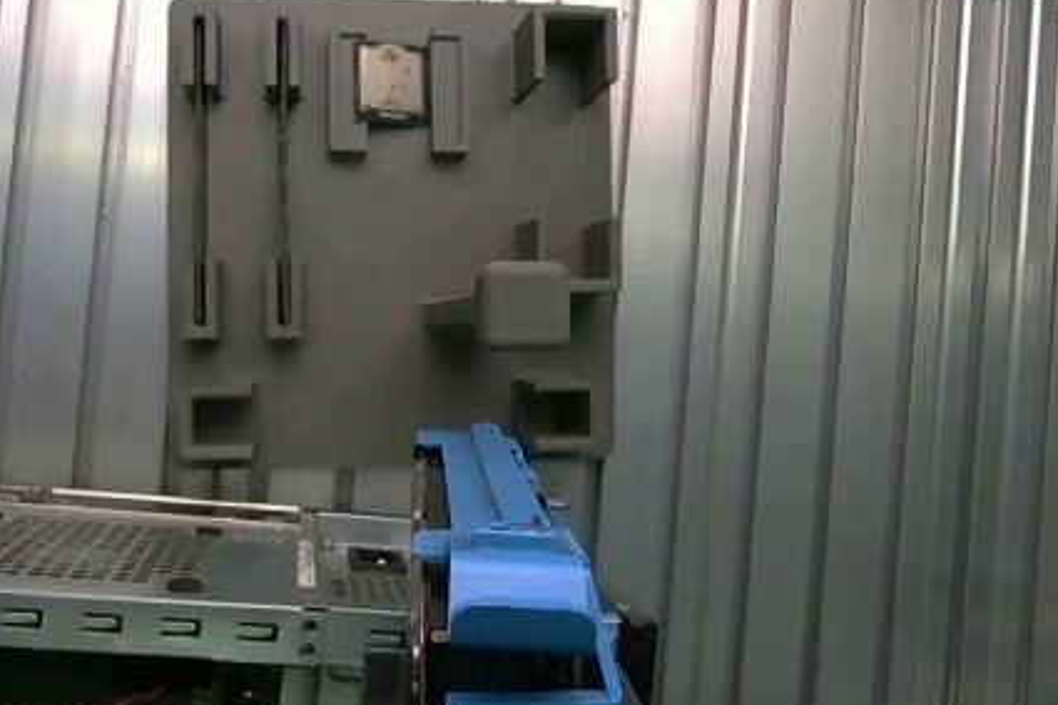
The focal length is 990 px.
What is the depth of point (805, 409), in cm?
48.7
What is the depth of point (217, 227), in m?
0.443
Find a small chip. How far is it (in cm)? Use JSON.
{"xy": [387, 80], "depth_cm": 44.8}
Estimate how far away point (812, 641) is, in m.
0.483
